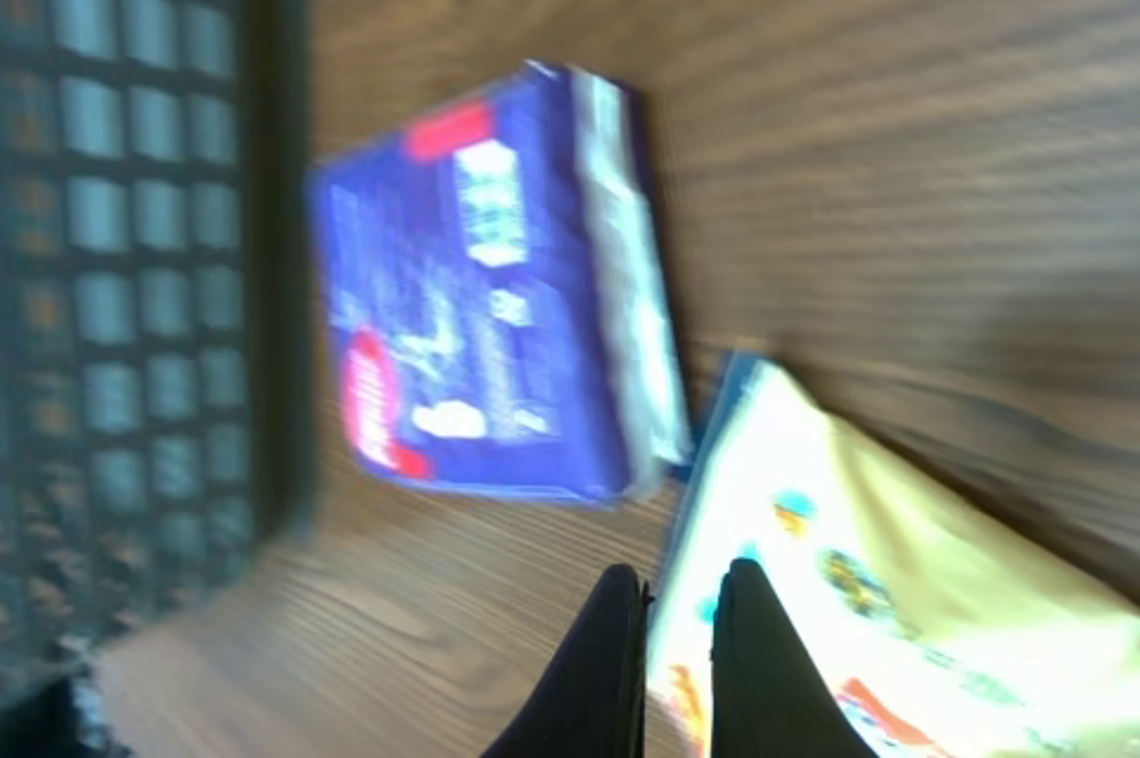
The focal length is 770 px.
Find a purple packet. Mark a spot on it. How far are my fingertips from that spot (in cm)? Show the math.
Where the fingertips would meet: pixel (656, 606), depth ≈ 9.5 cm
Purple packet: pixel (501, 320), depth ≈ 22.8 cm
Forward = object depth − fingertip depth = 22.8 − 9.5 = 13.3 cm
Right of the fingertips ≈ -4.7 cm
Down from the fingertips ≈ -3.7 cm
Straight-line distance = √(forward² + right² + down²) = √(13.3² + (-4.7)² + (-3.7)²) = 14.6 cm
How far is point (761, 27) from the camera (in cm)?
23.1
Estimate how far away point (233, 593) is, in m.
0.487
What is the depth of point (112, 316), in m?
0.300
